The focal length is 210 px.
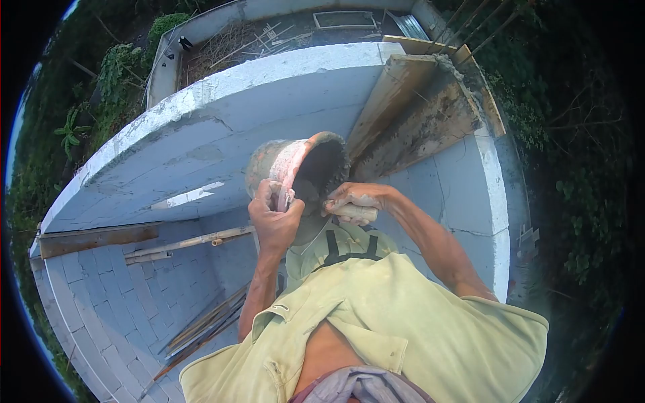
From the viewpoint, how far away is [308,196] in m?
0.504

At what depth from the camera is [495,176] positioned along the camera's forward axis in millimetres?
358

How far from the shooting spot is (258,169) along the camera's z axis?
1.292ft

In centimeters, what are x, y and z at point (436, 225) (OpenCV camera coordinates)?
(22.5, 5.0, 36.7)

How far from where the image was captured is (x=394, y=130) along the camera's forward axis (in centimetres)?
69.8

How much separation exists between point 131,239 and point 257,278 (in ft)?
7.430

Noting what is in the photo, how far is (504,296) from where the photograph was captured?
0.355 m

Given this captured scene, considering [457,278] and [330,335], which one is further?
[457,278]

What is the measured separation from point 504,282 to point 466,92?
0.479 metres

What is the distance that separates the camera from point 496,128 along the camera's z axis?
0.340 meters

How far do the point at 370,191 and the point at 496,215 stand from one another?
0.318m

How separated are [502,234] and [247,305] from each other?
1.962 feet

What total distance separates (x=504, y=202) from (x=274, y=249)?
1.730 feet

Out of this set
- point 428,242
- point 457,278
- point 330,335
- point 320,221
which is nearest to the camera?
point 330,335

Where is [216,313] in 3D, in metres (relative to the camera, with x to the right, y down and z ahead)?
(-1.512, 1.599, 2.335)

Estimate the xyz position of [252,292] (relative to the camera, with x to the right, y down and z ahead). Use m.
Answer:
(-0.134, 0.173, 0.348)

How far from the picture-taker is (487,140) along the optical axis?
0.364 metres

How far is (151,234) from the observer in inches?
72.81

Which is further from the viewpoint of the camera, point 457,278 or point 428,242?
point 428,242

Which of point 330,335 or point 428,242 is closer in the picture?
point 330,335

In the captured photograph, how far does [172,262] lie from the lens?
6.815 feet

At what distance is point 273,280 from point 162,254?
6.088 ft

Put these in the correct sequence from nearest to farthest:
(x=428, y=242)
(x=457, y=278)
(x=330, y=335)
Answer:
(x=330, y=335), (x=457, y=278), (x=428, y=242)
